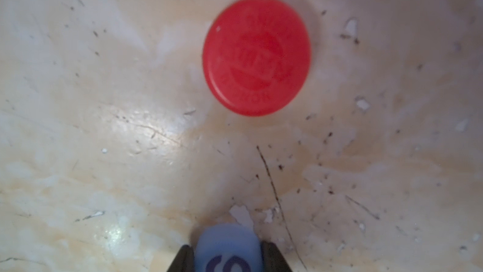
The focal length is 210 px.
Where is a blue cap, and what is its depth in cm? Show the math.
Pixel: (227, 255)
Edges: (194, 259), (262, 259)
Apparent size = 262 − 194 = 68 px
Real size ≈ 2.9 cm
Distance = focal length × real size ÷ apparent size = 210 × 2.9 ÷ 68 = 9.0 cm
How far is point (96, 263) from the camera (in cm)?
10.5
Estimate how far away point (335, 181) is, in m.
0.081
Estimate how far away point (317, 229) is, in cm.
8.9
